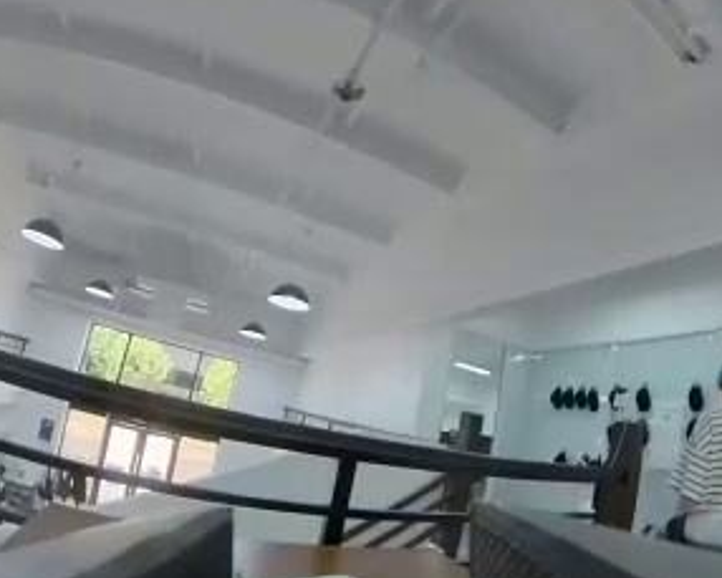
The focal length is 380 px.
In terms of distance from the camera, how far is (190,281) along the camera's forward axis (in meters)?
6.86

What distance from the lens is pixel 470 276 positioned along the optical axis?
353.7 cm

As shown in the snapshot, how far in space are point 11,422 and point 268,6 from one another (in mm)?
8338

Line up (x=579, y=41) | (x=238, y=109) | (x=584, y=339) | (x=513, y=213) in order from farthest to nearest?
1. (x=584, y=339)
2. (x=238, y=109)
3. (x=513, y=213)
4. (x=579, y=41)

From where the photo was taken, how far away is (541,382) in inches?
183.54

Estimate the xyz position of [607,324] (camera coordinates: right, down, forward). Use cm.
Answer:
(279.8, 35.8, 389.7)

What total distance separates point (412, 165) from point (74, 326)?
6.15 metres

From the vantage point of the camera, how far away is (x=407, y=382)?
4.34 meters

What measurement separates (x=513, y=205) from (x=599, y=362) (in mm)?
2259

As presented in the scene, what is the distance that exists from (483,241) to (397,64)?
173.8cm

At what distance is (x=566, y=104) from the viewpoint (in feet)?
9.26

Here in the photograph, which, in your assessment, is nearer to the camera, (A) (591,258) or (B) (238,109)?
(A) (591,258)

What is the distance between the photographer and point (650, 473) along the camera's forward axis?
3.00 metres

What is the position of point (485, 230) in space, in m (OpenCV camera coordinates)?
(1.188, -0.564, 3.542)

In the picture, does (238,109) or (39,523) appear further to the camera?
(238,109)

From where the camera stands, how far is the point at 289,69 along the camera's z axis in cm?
320.5

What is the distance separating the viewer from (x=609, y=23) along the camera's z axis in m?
2.02

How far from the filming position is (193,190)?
5.06 m

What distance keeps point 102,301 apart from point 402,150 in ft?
18.11

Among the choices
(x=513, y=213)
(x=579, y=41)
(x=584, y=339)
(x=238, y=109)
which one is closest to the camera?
(x=579, y=41)

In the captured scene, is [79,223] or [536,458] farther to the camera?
[79,223]

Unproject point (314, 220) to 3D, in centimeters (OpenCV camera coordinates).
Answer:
(-62.7, -93.0, 510.6)

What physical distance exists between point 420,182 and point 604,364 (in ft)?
9.85
